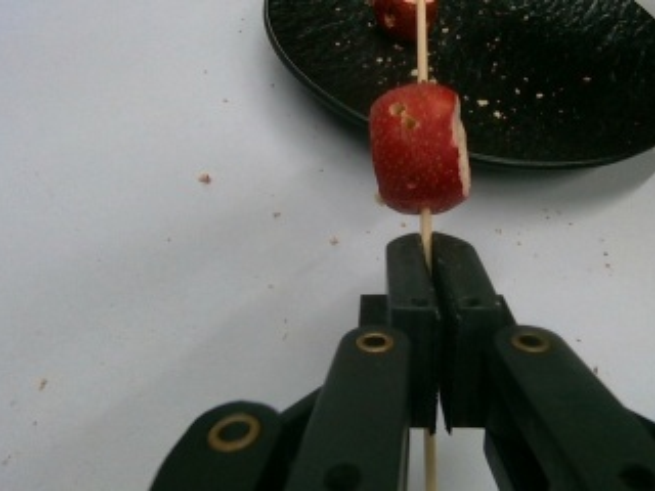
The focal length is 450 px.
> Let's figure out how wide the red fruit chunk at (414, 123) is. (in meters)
0.018
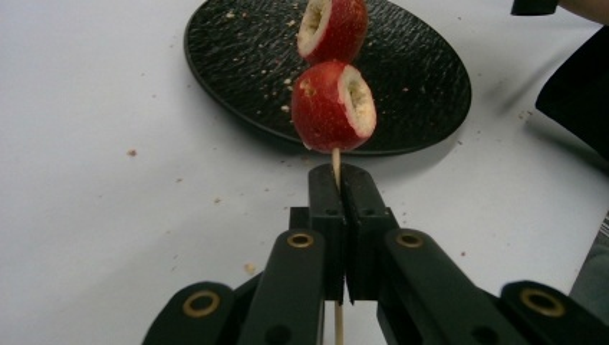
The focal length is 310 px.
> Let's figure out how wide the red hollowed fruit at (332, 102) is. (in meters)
0.023
